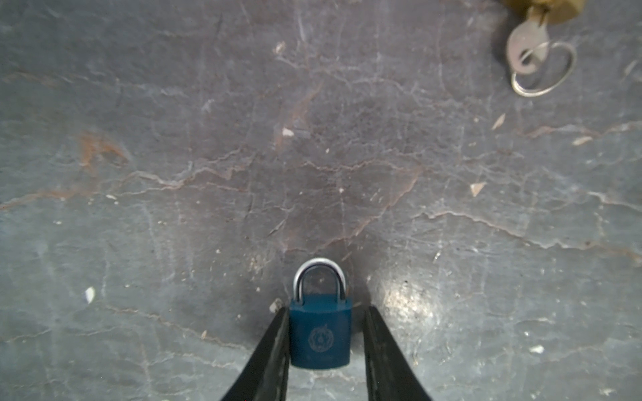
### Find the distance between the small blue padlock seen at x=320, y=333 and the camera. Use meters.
0.085 m

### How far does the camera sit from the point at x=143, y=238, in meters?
0.093 m

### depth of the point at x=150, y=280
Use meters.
0.095 m

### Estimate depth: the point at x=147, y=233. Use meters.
0.092 m

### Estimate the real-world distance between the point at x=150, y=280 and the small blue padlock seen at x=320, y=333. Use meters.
0.075 m

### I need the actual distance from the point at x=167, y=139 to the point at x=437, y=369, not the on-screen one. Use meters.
0.147 m

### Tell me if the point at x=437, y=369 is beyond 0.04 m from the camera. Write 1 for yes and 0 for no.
1

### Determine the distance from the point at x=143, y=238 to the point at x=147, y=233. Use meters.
0.003 m

